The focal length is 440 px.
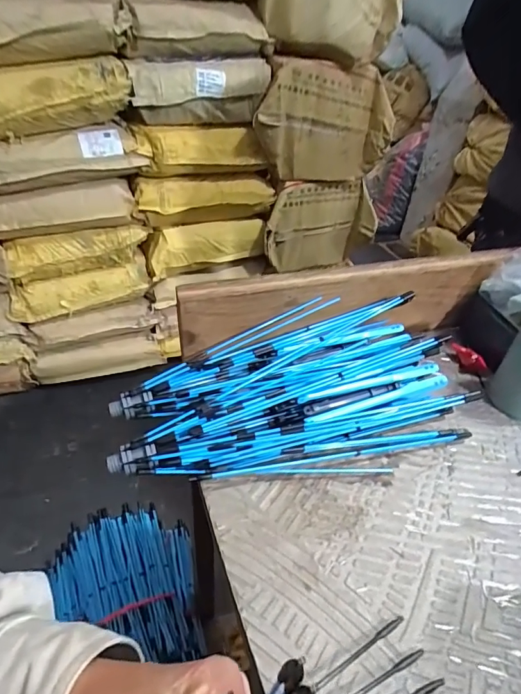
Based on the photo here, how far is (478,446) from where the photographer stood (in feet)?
1.350

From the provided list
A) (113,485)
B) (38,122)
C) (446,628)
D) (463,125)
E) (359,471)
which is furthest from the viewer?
(463,125)

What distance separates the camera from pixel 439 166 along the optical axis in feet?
6.829

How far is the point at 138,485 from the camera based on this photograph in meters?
1.177

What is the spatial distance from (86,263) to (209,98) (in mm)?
571

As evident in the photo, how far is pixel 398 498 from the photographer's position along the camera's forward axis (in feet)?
1.186

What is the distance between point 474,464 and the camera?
0.396 metres

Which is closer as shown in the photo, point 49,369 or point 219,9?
point 219,9

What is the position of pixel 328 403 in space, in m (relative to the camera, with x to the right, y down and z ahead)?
(0.061, 0.051, 0.393)

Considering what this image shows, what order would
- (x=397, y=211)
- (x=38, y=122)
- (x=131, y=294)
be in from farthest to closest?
1. (x=397, y=211)
2. (x=131, y=294)
3. (x=38, y=122)

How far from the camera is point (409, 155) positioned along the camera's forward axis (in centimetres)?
229.9

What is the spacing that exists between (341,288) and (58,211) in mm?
991

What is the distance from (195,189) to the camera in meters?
1.290

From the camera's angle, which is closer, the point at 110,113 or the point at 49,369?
the point at 110,113

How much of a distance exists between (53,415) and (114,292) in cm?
42.2

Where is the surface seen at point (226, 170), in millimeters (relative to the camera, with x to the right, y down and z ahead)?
(-99, -518, 1282)

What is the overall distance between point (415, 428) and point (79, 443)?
3.615 feet

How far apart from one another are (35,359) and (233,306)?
1.151 metres

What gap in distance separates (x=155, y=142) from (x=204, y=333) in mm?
993

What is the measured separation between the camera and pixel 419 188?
2.257m

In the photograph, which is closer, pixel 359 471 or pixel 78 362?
pixel 359 471

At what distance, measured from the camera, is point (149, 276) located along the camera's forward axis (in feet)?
4.427

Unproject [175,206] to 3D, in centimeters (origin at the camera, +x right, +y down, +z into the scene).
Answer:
(-25.2, -41.7, 129.0)
